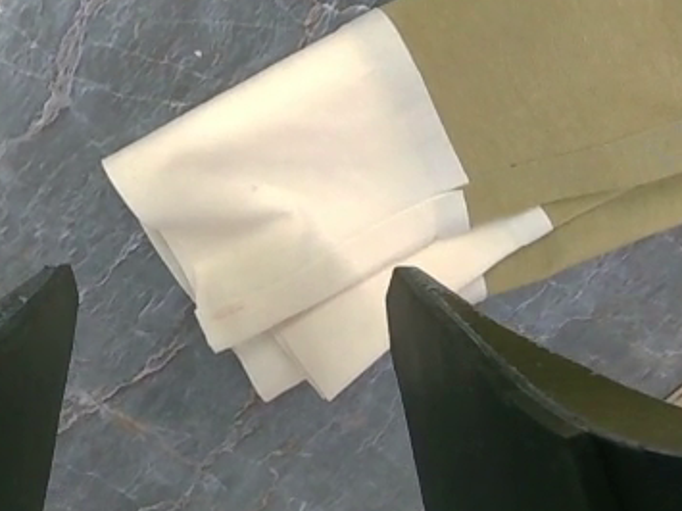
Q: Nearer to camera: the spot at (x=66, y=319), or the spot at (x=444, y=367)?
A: the spot at (x=444, y=367)
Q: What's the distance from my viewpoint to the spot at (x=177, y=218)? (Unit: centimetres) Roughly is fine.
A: 17 cm
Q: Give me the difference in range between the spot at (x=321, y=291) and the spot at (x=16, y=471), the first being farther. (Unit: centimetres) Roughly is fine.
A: 8 cm
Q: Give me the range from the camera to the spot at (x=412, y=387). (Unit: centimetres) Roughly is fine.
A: 14 cm
